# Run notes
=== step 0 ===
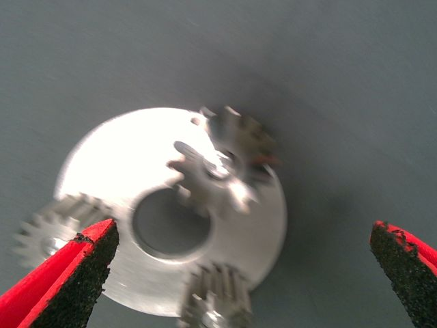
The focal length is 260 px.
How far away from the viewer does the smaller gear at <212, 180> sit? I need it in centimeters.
13.2
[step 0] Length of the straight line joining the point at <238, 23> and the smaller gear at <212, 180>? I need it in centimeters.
8.2
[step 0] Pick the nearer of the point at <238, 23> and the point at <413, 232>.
point at <238, 23>
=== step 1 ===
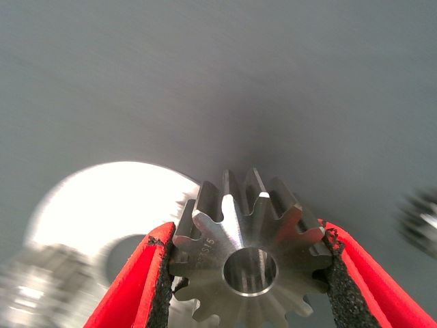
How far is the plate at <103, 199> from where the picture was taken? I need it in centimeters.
16.7
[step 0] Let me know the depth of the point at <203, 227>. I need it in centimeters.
16.2
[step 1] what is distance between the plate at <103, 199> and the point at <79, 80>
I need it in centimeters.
7.5
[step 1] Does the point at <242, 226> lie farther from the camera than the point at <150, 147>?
no
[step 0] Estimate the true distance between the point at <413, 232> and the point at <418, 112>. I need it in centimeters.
7.9
